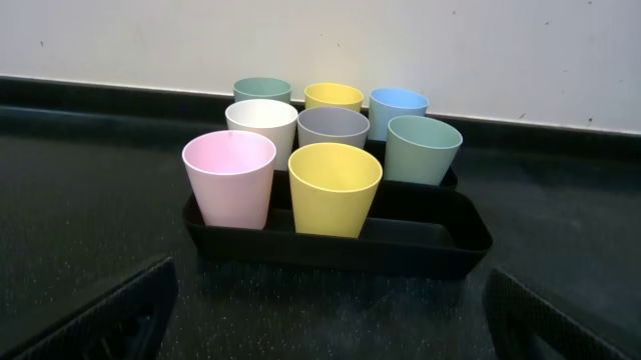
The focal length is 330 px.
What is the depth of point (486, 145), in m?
0.497
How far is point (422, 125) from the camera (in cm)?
36.5
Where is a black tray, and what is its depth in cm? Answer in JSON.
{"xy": [406, 221], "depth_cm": 34.6}
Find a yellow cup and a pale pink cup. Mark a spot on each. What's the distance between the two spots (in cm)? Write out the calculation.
Yellow cup: pixel (335, 170), depth: about 29.4 cm
Pale pink cup: pixel (227, 156), depth: about 29.7 cm
Gap across the image: about 9.9 cm
Depth gap = 29.7 - 29.4 = 0.3 cm
Distance = sqrt(gap across the image^2 + depth gap^2) = sqrt(9.9^2 + 0.3^2) = 9.9 cm
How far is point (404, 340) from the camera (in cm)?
23.3
